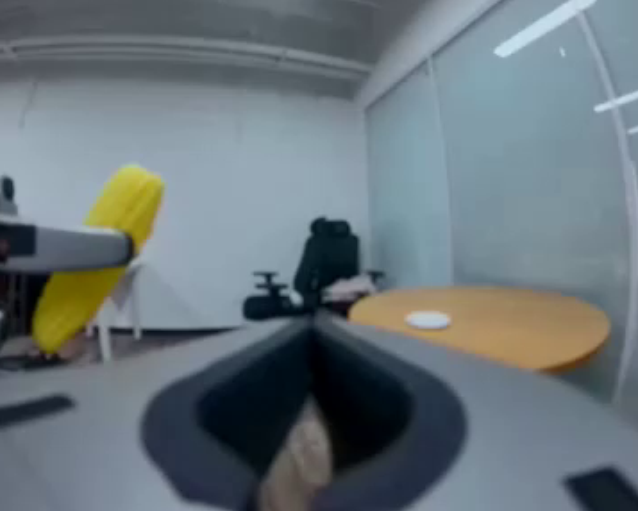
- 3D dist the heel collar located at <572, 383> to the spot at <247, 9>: no heel collar visible
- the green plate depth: can't see any green plate
